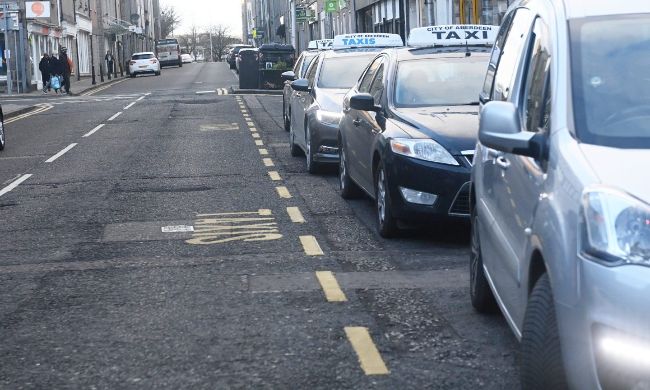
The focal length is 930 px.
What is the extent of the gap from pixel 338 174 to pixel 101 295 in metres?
6.28

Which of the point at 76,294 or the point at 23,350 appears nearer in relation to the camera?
the point at 23,350

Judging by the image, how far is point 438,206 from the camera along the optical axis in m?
6.93

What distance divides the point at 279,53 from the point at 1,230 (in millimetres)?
28265

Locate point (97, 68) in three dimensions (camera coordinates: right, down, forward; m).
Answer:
(-15.99, -8.88, 65.75)

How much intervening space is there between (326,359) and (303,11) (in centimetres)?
4800

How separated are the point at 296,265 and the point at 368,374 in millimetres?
2454

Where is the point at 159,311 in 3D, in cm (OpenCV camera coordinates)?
(-95, 67, 536)

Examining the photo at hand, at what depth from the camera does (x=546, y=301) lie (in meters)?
3.11

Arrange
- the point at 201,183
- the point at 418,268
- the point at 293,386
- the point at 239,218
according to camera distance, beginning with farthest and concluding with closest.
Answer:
the point at 201,183 → the point at 239,218 → the point at 418,268 → the point at 293,386

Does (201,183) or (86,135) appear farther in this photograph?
(86,135)

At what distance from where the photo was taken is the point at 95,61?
65438 mm

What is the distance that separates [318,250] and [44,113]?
2175 centimetres

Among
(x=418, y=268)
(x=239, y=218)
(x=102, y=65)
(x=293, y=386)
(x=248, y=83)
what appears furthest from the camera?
(x=102, y=65)

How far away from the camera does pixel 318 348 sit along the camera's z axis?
4.60m

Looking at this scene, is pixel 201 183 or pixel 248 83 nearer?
pixel 201 183

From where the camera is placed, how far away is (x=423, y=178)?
22.8 feet

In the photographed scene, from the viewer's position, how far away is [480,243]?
4.80 m

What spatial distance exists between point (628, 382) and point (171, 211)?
6.99 meters

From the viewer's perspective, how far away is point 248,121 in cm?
2145

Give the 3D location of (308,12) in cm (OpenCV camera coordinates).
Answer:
(-107, -1186, 6088)

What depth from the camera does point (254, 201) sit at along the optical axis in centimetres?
974

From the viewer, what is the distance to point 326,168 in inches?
474
